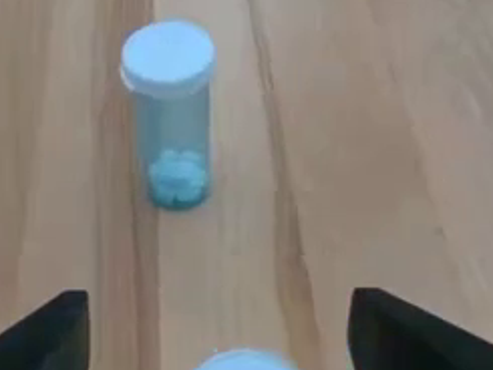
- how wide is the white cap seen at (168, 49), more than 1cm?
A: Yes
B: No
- A
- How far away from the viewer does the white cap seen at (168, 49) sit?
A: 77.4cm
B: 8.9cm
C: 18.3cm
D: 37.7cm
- C
